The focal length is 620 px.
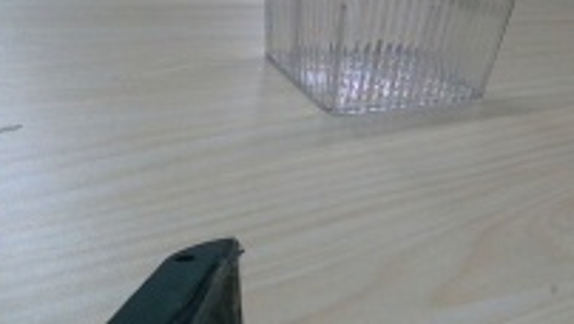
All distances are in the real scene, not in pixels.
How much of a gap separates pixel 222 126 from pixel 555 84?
217 millimetres

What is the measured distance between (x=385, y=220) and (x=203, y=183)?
6.8 centimetres

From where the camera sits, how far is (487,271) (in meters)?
0.202

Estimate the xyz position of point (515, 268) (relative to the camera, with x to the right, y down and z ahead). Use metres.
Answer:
(0.080, 0.037, 0.204)

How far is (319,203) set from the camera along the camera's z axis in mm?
231

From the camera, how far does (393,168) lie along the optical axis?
0.845 feet

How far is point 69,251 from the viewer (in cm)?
19.5

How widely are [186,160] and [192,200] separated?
0.028 m

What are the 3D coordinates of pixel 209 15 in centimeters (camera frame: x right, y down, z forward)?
(-4.6, -9.0, 40.9)

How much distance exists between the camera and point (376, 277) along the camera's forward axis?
0.641ft

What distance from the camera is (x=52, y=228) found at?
20.4 centimetres

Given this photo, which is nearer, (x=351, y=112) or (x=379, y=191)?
(x=379, y=191)

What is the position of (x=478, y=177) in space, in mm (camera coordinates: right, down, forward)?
(83, 6, 258)

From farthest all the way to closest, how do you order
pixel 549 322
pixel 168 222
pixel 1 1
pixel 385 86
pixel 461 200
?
pixel 1 1 > pixel 385 86 > pixel 461 200 > pixel 168 222 > pixel 549 322

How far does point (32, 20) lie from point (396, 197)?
23.6cm

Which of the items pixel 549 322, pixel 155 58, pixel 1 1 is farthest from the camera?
pixel 1 1

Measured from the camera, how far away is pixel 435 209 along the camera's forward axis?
23.4cm

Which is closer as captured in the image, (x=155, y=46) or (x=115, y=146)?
(x=115, y=146)

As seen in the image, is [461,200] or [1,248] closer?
[1,248]

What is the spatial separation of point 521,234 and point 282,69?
163mm

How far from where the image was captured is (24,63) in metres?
0.315

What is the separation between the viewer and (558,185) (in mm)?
260

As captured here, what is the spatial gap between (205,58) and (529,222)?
0.195 metres
